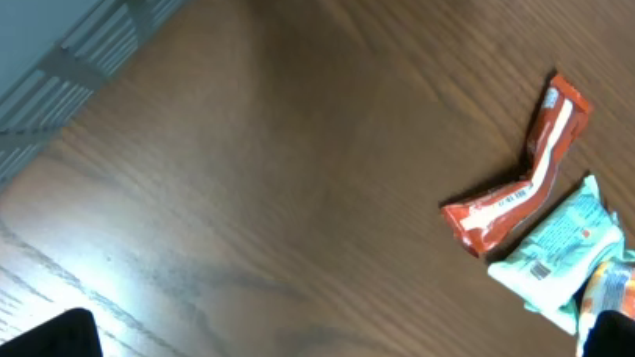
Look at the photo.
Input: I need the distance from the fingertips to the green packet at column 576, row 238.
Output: 0.370 m, roughly.
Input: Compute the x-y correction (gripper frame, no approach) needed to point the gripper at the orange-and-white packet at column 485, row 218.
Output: The sideways and vertical offset from the gripper's axis to the orange-and-white packet at column 485, row 218 is 0.111 m to the right and 0.142 m down.
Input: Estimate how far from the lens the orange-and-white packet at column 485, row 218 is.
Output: The camera is 0.393 m from the orange-and-white packet at column 485, row 218.
